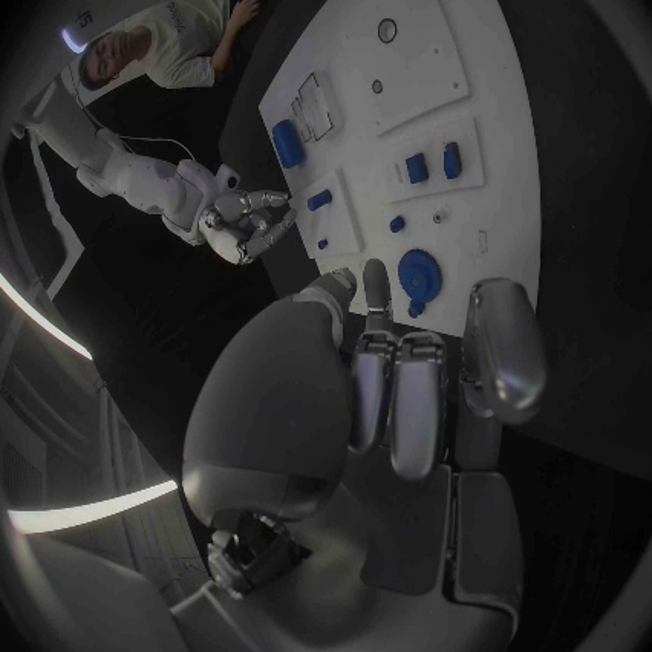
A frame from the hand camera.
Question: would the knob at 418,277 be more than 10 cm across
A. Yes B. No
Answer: B. No

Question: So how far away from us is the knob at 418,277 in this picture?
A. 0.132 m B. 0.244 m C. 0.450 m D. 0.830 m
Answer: B. 0.244 m

